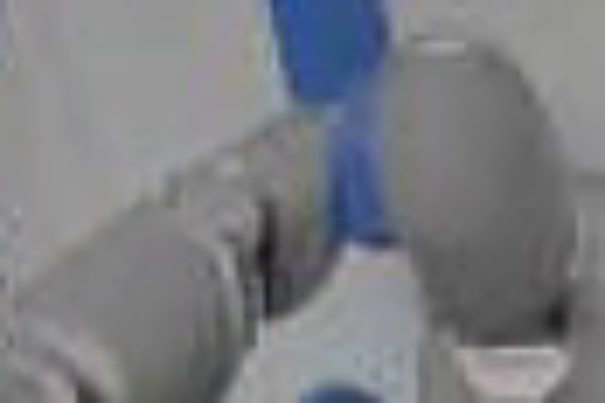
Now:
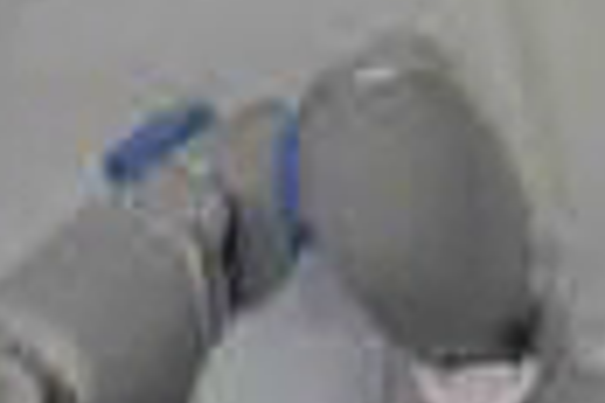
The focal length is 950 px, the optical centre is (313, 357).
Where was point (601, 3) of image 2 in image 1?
out of view
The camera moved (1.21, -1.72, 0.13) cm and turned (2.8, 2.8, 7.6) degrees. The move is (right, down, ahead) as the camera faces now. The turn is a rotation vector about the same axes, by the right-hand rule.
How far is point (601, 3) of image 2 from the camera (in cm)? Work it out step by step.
In image 1: out of view, so can't triangulate
Depth: about 11.5 cm
